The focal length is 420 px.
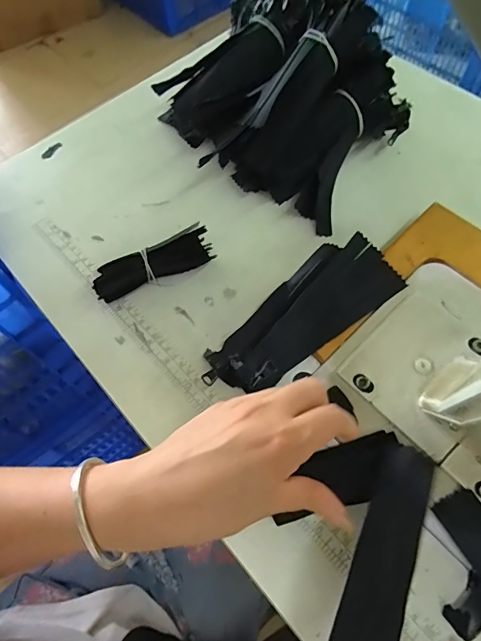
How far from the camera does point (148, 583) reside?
0.435 meters

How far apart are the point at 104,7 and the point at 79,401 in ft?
7.162

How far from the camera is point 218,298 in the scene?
0.416 m

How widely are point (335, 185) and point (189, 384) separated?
0.265m

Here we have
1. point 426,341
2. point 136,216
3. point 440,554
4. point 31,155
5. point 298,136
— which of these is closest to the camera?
point 440,554

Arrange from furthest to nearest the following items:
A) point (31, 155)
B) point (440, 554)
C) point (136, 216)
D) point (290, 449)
point (31, 155)
point (136, 216)
point (440, 554)
point (290, 449)

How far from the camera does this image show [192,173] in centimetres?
49.1

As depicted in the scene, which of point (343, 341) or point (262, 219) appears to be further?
point (262, 219)

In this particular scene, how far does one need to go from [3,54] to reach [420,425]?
8.331 ft

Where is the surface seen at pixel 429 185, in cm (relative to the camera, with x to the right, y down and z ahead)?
(20.8, -14.9, 46.4)

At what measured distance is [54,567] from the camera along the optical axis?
0.460 metres

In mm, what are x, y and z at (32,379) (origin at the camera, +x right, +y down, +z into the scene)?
(-301, 85, 611)

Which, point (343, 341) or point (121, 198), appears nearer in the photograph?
point (343, 341)

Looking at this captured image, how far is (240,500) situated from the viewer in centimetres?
23.3

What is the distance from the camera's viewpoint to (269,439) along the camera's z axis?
0.236 meters

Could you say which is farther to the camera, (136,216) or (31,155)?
(31,155)

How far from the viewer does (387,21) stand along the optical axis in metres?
0.393

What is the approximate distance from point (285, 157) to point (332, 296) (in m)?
0.162

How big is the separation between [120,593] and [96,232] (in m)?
0.363

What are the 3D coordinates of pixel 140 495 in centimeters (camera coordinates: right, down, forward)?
(-5.4, 9.5, 22.9)

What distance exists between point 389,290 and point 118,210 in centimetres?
30.7

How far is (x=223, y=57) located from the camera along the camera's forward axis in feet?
1.536

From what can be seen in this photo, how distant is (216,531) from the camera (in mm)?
237
